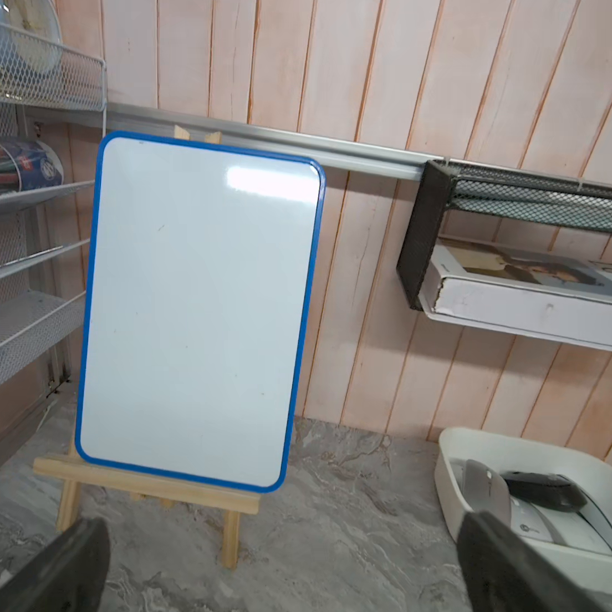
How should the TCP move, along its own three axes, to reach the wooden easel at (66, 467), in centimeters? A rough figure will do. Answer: 21 cm left; 19 cm down; 20 cm forward.
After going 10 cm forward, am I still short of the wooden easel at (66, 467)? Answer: Yep.
